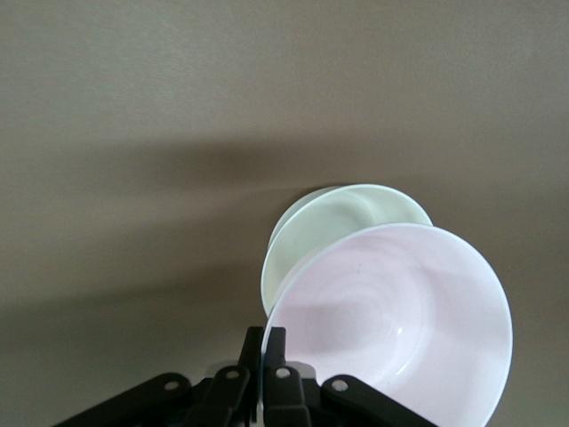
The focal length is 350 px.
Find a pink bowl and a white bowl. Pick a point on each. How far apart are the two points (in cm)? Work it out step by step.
Pink bowl: pixel (400, 321), depth ~ 20.0 cm
White bowl: pixel (329, 223), depth ~ 25.2 cm
Gap in the image plane ~ 6.6 cm
Depth gap = 25.2 - 20.0 = 5.2 cm
Total distance = sqrt(gap in the image plane**2 + depth gap**2) = sqrt(6.6**2 + 5.2**2) = 8.4 cm
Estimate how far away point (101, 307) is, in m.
0.234
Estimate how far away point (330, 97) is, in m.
0.227
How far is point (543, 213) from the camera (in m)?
0.298
